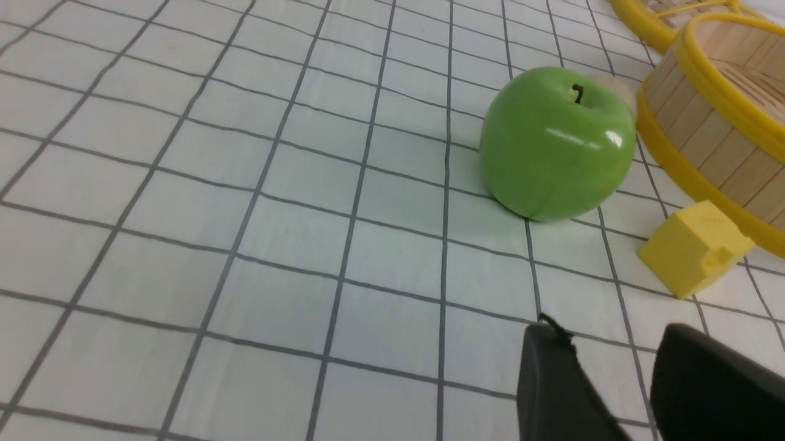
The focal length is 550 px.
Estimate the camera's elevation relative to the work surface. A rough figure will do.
The camera is 8in above the work surface.
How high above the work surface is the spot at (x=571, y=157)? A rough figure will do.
Relative to the work surface, the height of the spot at (x=571, y=157) is 2in.
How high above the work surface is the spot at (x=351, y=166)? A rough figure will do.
Relative to the work surface, the height of the spot at (x=351, y=166) is 0in.
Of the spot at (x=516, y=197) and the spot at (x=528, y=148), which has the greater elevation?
Of the spot at (x=516, y=197) and the spot at (x=528, y=148), the spot at (x=528, y=148) is higher.
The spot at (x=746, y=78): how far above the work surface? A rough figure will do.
The spot at (x=746, y=78) is 1in above the work surface.
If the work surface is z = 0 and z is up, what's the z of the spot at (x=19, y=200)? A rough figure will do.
The spot at (x=19, y=200) is 0in above the work surface.
